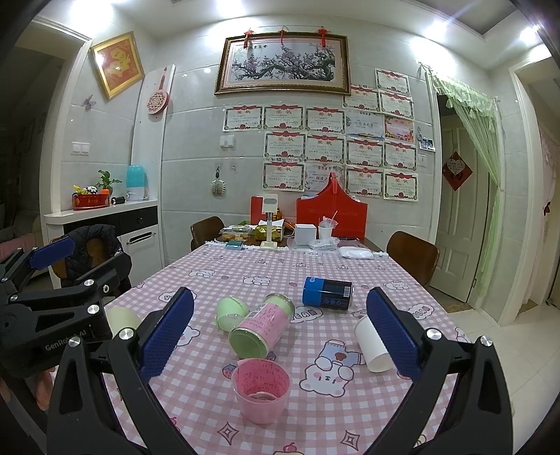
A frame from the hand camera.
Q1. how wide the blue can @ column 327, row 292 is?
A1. Just about 6.5 centimetres.

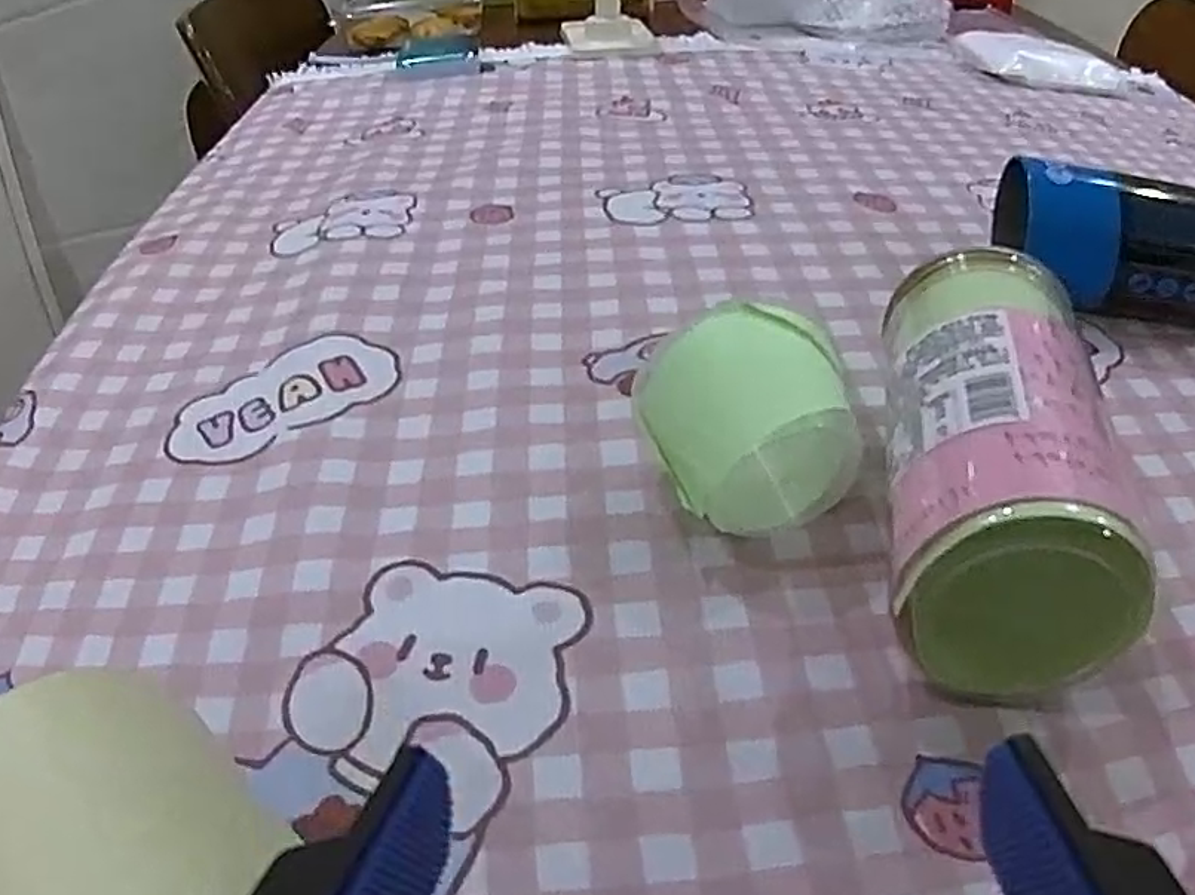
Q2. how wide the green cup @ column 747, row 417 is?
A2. Just about 6.0 centimetres.

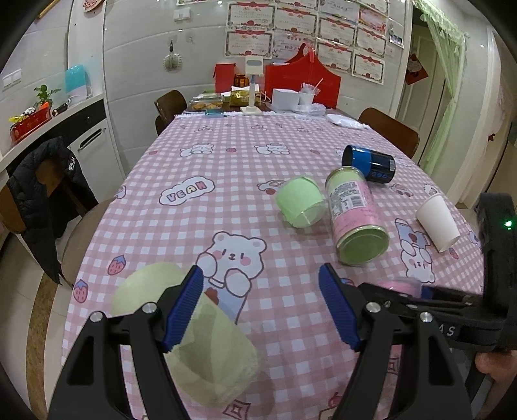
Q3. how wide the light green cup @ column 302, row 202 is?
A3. Just about 5.7 centimetres.

